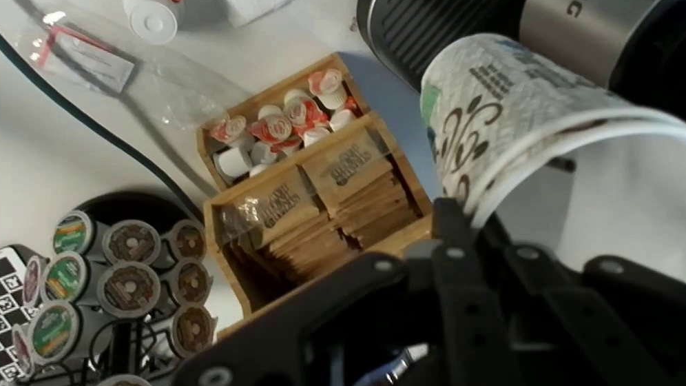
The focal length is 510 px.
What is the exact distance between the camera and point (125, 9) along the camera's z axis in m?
0.442

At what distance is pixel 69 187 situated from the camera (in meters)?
0.540

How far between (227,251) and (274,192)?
0.203ft

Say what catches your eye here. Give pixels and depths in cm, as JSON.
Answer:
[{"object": "paper cup", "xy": [503, 106], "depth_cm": 17.8}]

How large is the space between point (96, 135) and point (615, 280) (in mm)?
510

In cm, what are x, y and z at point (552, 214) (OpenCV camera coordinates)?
(9.2, 0.9, 21.8)

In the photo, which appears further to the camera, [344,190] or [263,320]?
[344,190]

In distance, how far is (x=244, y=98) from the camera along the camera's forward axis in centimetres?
53.0

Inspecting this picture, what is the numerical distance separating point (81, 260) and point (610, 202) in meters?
0.437

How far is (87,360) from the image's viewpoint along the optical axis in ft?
1.390

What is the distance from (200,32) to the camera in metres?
0.478

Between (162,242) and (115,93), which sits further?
(162,242)

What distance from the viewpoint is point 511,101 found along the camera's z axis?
0.583 feet

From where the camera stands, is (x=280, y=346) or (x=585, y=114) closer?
(x=280, y=346)

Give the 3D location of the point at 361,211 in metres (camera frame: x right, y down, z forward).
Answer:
(0.016, 0.016, 0.421)

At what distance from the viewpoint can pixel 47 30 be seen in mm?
444

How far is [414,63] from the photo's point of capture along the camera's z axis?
20.19 inches

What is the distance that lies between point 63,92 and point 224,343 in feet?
1.533
